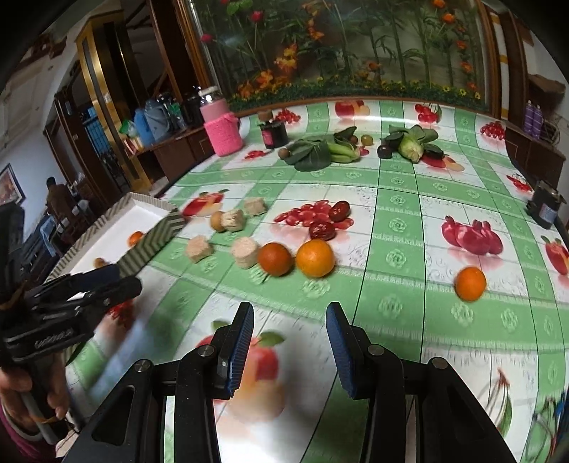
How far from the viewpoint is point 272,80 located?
3.303 feet

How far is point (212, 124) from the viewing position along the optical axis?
444 millimetres

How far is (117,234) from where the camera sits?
1.115ft

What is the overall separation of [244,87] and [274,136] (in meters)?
1.079

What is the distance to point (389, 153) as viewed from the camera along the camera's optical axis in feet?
1.075

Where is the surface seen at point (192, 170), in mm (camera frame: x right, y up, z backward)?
(-237, 208, -489)

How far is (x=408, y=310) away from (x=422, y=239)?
8.8 cm

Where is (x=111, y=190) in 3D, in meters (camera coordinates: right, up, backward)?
(-2.936, 1.049, -2.694)

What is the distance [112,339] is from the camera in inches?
7.45

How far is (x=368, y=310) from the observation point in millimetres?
165

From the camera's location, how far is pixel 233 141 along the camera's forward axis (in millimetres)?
492

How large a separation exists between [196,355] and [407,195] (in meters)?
0.290

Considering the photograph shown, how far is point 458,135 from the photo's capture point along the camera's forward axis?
345mm

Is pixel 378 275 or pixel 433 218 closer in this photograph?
pixel 378 275

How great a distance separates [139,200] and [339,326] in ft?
1.507

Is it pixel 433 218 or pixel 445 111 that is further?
pixel 445 111

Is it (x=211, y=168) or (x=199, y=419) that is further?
(x=211, y=168)
